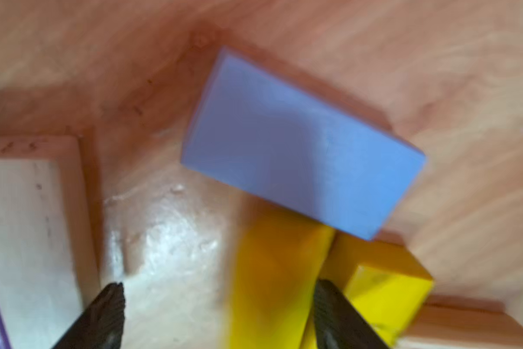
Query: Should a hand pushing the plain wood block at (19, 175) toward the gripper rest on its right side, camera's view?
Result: No
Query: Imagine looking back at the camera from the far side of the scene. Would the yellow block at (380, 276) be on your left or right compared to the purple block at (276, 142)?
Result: Left
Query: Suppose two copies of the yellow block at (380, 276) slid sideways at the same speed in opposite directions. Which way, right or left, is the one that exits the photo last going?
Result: Left
